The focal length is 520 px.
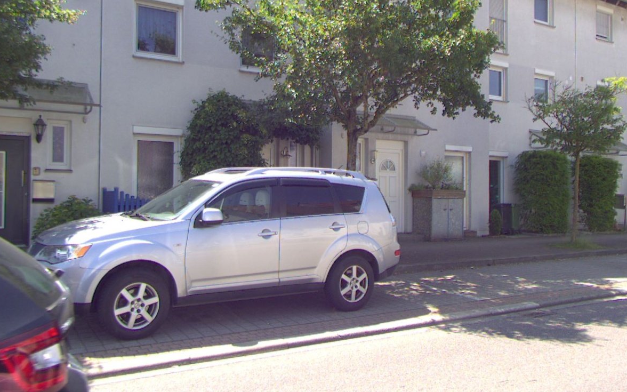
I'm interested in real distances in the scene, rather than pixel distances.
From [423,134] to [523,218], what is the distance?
4.66m

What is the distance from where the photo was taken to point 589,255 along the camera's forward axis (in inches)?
469

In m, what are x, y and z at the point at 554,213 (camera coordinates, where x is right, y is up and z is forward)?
(7.40, -0.50, 16.43)

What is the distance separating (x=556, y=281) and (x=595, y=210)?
33.7 feet

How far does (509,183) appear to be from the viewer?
17.3 m

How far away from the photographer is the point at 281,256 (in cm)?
614

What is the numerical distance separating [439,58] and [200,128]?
509 centimetres

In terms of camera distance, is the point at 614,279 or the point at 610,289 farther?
the point at 614,279

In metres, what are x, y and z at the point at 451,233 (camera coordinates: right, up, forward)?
(3.64, -0.95, 14.06)

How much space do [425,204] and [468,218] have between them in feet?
8.08

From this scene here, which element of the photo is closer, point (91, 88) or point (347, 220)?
point (347, 220)

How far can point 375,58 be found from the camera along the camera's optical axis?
7.85 meters

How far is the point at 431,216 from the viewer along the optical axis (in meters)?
13.7

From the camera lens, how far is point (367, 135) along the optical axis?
44.0 ft

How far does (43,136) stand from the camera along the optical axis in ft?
33.0

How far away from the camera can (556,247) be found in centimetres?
1225

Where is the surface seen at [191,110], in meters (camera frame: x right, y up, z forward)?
(-2.64, 1.78, 11.15)

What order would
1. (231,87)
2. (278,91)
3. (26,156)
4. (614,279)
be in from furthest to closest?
(231,87), (26,156), (614,279), (278,91)

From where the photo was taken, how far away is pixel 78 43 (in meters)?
10.2

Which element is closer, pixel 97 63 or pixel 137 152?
pixel 97 63

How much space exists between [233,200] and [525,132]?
1346 cm

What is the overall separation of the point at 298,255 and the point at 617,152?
18983mm

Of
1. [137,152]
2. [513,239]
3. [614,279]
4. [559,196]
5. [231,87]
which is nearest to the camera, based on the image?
[614,279]
